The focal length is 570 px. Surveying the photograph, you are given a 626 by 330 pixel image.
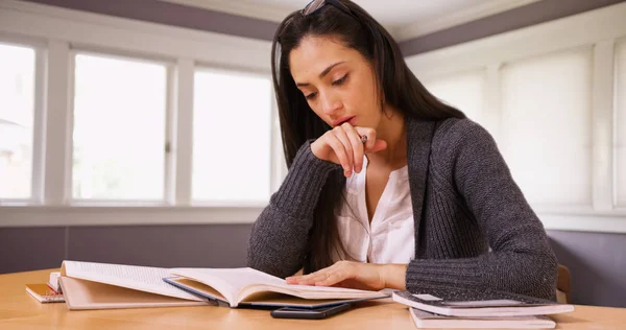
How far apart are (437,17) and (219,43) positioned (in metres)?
1.74

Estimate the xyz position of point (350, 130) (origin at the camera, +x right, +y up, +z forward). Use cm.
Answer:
(8, 7, 121)

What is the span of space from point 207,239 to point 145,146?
31.4 inches

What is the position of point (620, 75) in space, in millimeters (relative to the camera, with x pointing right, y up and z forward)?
(1801, 523, 3322)

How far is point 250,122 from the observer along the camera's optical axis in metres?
4.45

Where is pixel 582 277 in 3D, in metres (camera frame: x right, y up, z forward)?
(1.68, -0.70, 3.52)

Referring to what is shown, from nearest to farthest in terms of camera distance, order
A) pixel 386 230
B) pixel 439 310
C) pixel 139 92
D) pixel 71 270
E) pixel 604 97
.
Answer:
pixel 439 310 < pixel 71 270 < pixel 386 230 < pixel 604 97 < pixel 139 92

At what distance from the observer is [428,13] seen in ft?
14.6

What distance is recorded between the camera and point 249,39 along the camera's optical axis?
4324 mm

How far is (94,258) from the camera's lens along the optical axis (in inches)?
145

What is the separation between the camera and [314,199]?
1.32 meters

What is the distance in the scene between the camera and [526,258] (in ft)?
3.29

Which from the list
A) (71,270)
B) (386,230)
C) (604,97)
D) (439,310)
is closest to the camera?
(439,310)

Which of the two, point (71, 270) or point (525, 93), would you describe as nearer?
point (71, 270)

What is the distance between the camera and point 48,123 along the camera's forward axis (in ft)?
11.6

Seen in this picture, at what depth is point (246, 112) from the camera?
4434 millimetres

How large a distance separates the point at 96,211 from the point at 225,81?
1357mm

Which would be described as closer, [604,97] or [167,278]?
[167,278]

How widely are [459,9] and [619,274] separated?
2.18 metres

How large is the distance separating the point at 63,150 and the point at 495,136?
2.93 metres

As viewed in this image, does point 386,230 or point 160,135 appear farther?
point 160,135

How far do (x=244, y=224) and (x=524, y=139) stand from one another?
2098mm

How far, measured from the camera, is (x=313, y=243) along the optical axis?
1.39 metres
